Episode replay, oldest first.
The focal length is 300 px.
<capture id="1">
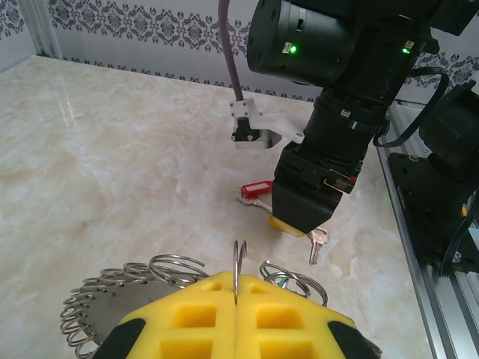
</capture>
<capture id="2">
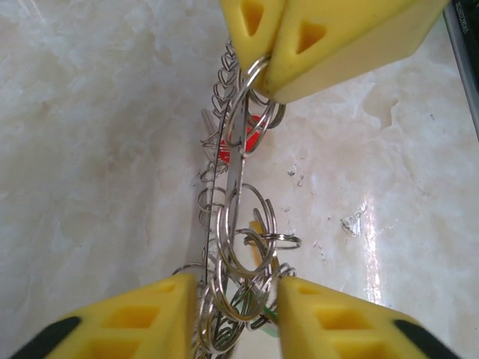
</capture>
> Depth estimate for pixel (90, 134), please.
approximately 23.9 cm
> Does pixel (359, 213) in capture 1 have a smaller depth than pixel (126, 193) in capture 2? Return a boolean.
false
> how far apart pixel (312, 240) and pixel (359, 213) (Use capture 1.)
approximately 8.4 cm
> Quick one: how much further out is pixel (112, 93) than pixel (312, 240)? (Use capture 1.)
approximately 20.9 cm
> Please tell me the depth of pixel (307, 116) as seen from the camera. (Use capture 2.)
approximately 24.2 cm
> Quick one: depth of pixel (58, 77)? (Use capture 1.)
approximately 56.7 cm
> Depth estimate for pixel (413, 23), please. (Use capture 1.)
approximately 18.1 cm
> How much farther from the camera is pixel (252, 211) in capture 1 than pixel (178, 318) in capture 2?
29.3 cm
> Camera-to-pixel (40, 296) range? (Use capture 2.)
approximately 18.7 cm
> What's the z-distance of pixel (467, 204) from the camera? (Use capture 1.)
approximately 37.6 cm
